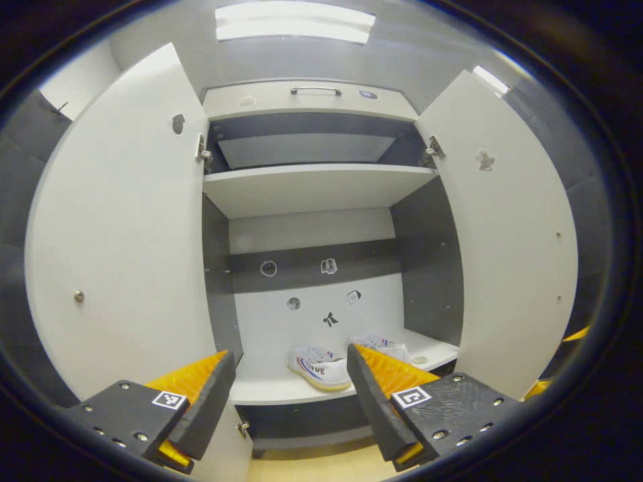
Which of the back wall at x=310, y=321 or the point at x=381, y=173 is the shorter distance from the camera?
point at x=381, y=173
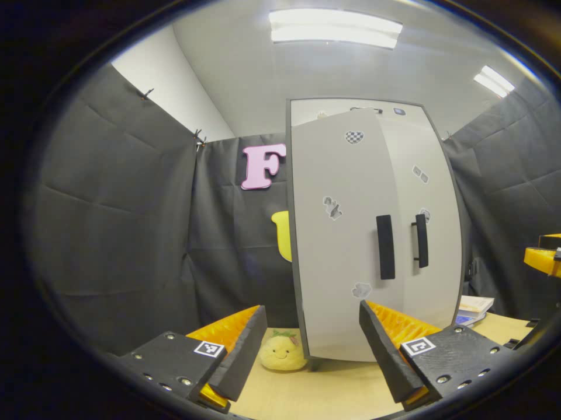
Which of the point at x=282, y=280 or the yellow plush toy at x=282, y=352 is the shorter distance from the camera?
yellow plush toy at x=282, y=352
